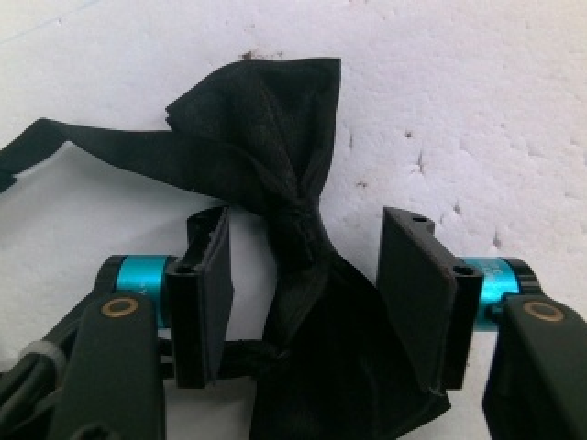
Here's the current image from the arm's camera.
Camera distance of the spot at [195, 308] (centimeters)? Approx. 6.8 cm.
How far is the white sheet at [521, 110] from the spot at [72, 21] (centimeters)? Approx. 13.8 cm.
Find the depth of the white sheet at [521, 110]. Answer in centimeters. Approx. 12.1 cm.
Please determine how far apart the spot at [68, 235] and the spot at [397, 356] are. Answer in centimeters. Approx. 9.1 cm.
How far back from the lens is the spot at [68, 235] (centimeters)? Approx. 10.7 cm.
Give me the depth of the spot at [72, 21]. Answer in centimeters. Approx. 11.7 cm.
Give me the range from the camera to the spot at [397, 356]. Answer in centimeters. Approx. 8.8 cm.
